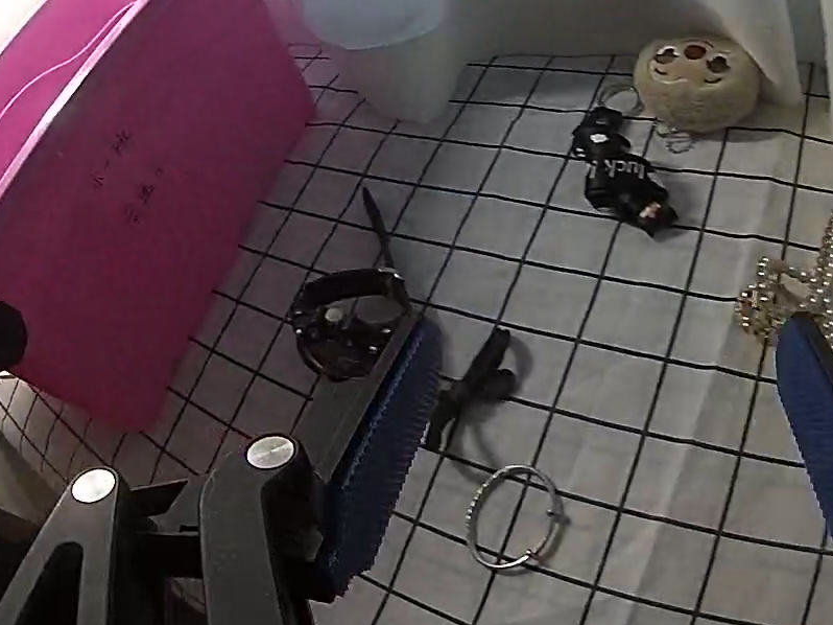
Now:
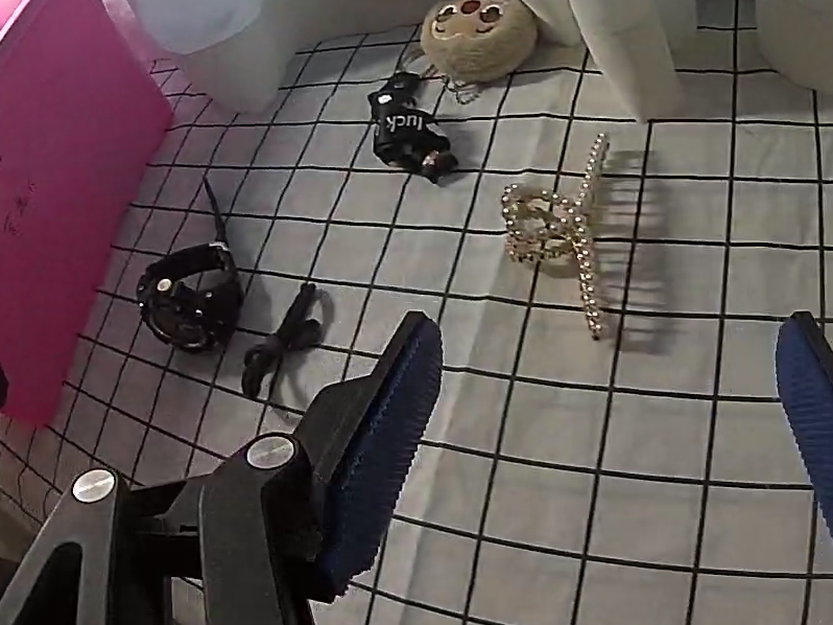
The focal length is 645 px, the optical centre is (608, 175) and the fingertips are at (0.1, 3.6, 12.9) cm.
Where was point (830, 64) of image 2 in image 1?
out of view
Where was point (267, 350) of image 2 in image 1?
[451, 398]
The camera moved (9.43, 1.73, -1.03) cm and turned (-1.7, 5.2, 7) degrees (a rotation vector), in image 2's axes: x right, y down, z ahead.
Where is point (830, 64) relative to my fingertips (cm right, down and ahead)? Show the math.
In image 1: out of view, so can't triangulate
Estimated depth: about 33.2 cm
Right of the camera: about 12.0 cm
Down from the camera: about -6.0 cm
From the fingertips = (right, down, depth) - fingertips = (12.0, -6.0, 33.2) - (0.1, 3.6, 12.9) = (11.9, -9.6, 20.3) cm
If I closed now, would that point be between the fingertips? no
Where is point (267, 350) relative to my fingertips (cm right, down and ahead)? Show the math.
In image 1: (451, 398)
Lens distortion: too large to triangulate
Estimated depth: about 30.3 cm
Right of the camera: about -18.4 cm
Down from the camera: about 9.4 cm
From the fingertips = (right, down, depth) - fingertips = (-18.4, 9.4, 30.3) - (0.1, 3.6, 12.9) = (-18.5, 5.8, 17.4) cm
If I closed now, would that point be between the fingertips? no
